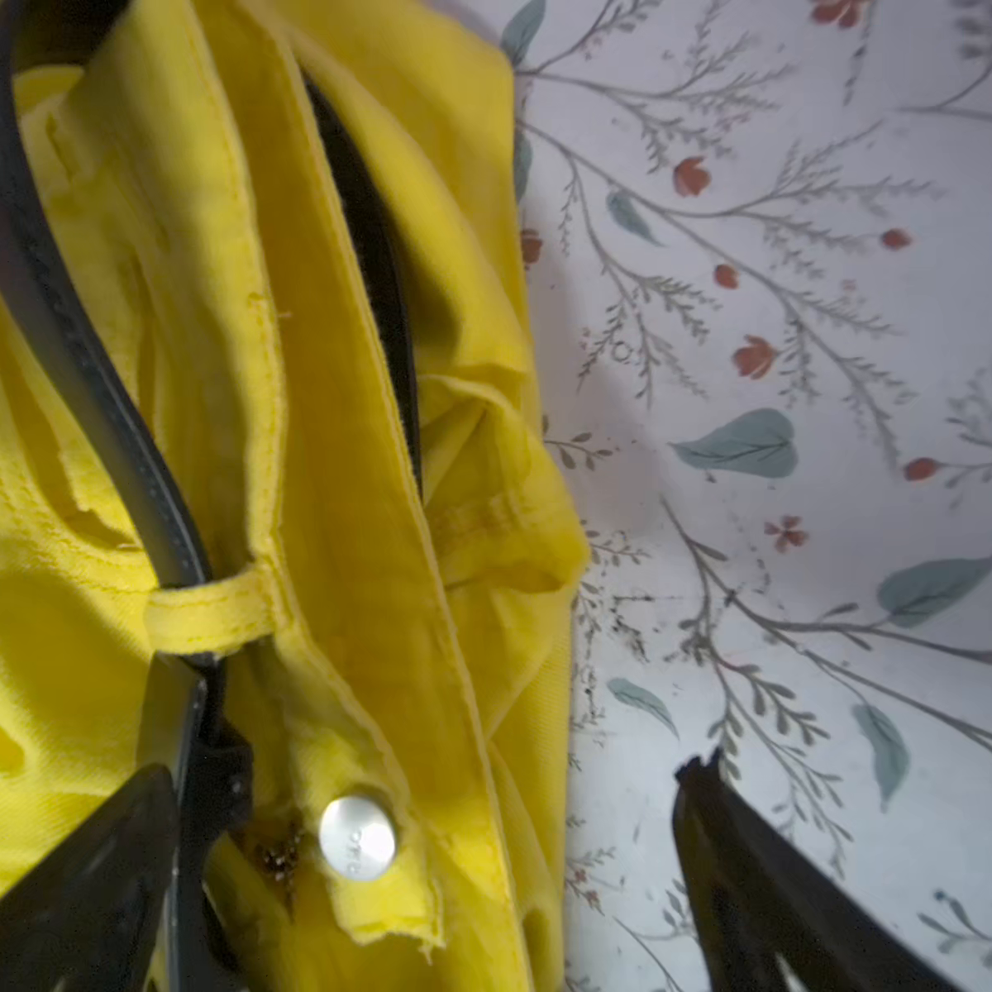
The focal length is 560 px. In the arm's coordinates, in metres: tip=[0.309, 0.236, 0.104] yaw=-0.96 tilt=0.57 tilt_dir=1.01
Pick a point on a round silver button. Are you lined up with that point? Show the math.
Round silver button: at (357, 837)
Where the gripper would land: (481, 698)
Gap right in the image ≈ -0.018 m
Gap up in the image ≈ -0.015 m
Image right, in the arm's axes = (cos(yaw), sin(yaw)) = (cos(-0.96), sin(-0.96)) = (0.574, -0.819)
Image up, in the arm's axes = (-sin(yaw), cos(yaw)) = (0.819, 0.574)
Move = gap right × image right + gap up × image up = -0.018 × (0.574, -0.819) + (-0.015) × (0.819, 0.574) = (-0.023, 0.006) m
Goal = tip + move = (0.309, 0.236) + (-0.023, 0.006) = (0.286, 0.242) m
Length of the move = √((-0.023)² + 0.006²) = 0.024 m
Lined up (within 0.02 m)? 0.024 ≥ 0.02, so no
